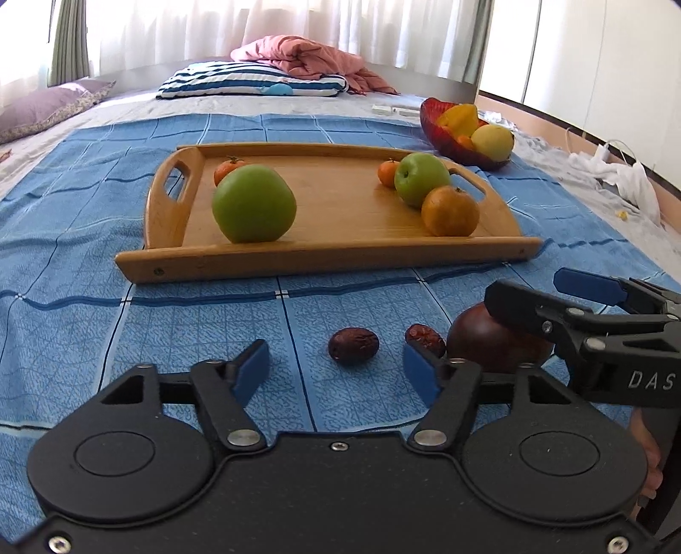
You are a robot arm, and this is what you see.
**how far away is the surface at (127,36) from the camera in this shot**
1001 millimetres

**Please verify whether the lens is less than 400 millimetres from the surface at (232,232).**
yep

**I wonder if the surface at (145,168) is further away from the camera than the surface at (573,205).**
nope

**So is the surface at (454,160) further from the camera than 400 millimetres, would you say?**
yep

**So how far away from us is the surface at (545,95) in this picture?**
1078 millimetres

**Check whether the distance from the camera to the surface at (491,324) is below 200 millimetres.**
yep

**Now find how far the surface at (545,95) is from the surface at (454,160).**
1080 millimetres

